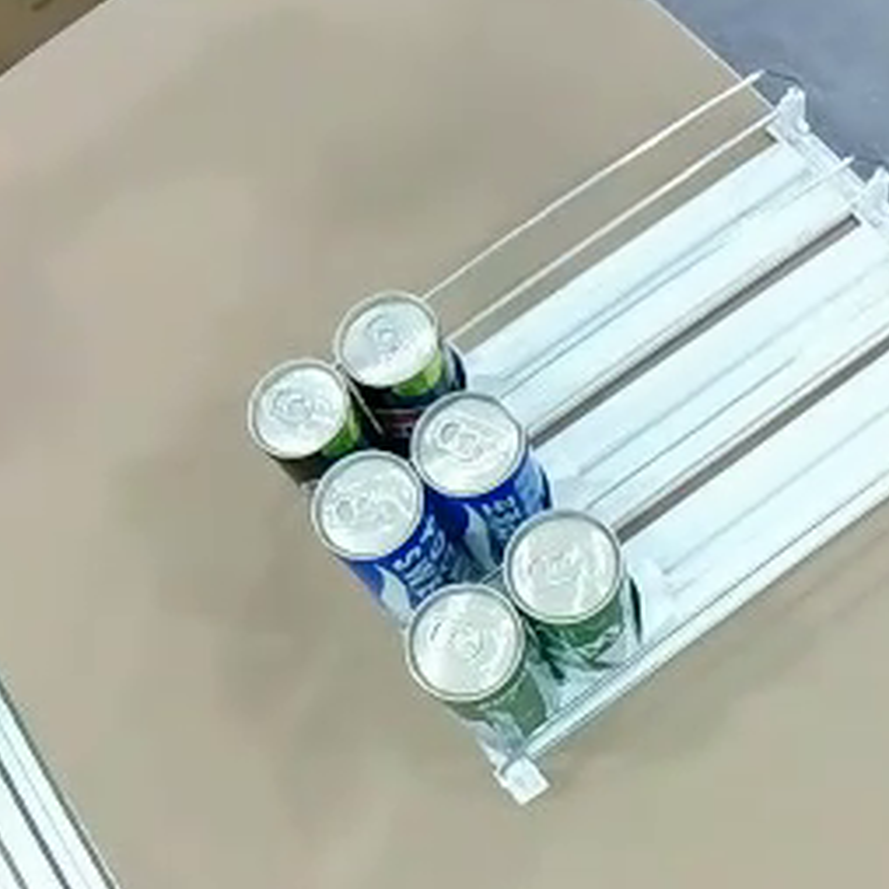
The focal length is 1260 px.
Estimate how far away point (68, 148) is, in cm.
82.7
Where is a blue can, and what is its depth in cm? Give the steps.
Pixel: (379, 526)
Edges: (343, 559), (430, 500)
Apparent size = sqrt((430 - 343)**2 + (559 - 500)**2) = 105 px
Real size ~ 4.7 cm
Distance = focal length * real size / apparent size = 1260 * 4.7 / 105 = 56.4 cm
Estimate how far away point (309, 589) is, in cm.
70.8
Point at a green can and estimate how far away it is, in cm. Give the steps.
Pixel: (572, 596)
Edges: (520, 608), (627, 574)
Apparent size = sqrt((627 - 520)**2 + (608 - 574)**2) = 112 px
Real size ~ 4.8 cm
Distance = focal length * real size / apparent size = 1260 * 4.8 / 112 = 54.0 cm
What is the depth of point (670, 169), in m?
0.750
